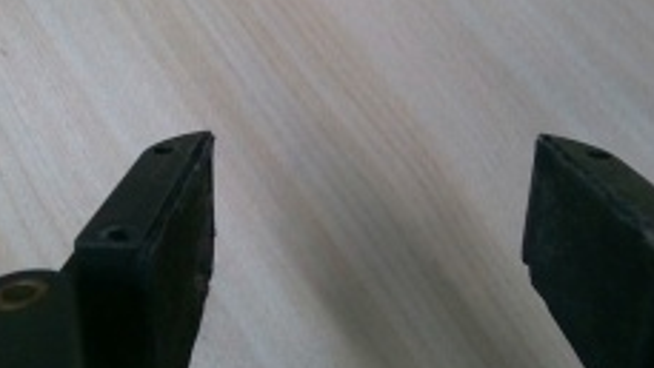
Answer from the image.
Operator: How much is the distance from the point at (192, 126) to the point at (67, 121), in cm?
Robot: 3.1 cm
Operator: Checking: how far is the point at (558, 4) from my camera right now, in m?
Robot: 0.136 m
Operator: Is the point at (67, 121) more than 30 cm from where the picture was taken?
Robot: nope
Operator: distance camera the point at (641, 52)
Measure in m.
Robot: 0.135 m
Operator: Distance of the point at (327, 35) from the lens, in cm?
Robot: 14.0 cm
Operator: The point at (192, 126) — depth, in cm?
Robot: 14.2 cm
